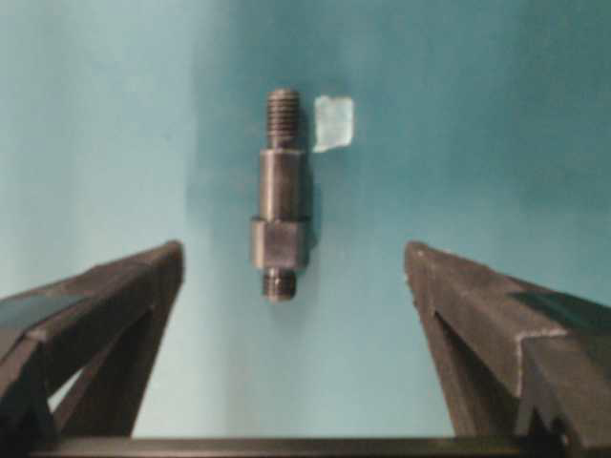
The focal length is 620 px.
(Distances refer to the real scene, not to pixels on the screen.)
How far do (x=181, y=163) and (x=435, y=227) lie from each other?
0.082 m

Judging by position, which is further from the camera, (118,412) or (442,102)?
(442,102)

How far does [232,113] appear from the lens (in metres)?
0.188

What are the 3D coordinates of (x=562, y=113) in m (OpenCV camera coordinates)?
(0.080, -0.038, 0.190)

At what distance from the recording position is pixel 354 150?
0.629ft

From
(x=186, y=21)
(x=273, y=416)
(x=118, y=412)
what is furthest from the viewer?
(x=273, y=416)

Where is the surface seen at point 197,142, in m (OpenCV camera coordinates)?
(-0.032, -0.029, 0.190)

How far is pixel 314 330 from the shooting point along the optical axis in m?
0.206

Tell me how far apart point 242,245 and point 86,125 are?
60mm

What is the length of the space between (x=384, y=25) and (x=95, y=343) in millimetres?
128

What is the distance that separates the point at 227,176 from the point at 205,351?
0.060m

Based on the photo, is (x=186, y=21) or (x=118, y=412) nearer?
(x=118, y=412)

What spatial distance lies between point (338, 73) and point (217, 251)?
67 mm

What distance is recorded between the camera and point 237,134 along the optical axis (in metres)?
0.190

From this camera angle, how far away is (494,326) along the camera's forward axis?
0.314 feet

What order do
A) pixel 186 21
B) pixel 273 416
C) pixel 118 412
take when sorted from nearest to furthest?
pixel 118 412 < pixel 186 21 < pixel 273 416

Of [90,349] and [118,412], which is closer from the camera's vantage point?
[90,349]

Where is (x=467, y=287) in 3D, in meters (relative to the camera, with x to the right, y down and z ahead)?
(0.030, 0.009, 0.113)

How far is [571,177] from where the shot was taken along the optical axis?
195 mm

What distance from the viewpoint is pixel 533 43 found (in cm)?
18.5

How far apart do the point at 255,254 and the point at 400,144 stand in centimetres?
5.6

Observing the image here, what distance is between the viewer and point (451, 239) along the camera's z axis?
0.199m

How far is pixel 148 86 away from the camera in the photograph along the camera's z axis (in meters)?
0.186
